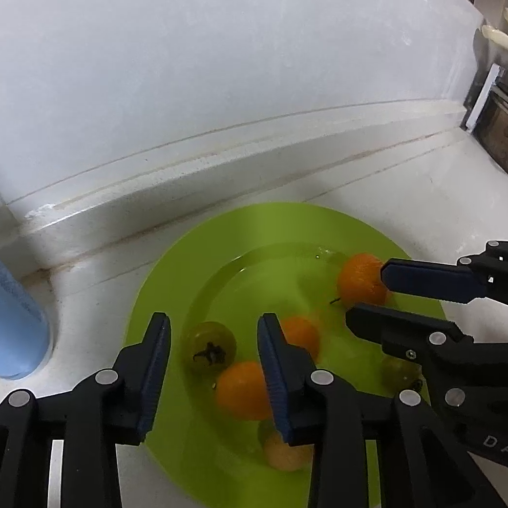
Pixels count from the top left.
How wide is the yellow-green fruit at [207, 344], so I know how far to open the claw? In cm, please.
2.9 cm
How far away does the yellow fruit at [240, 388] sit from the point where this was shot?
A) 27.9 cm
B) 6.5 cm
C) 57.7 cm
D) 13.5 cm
D
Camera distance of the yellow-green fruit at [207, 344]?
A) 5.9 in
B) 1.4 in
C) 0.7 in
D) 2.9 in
A
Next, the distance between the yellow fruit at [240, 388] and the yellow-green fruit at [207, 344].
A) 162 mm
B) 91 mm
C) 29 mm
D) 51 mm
C
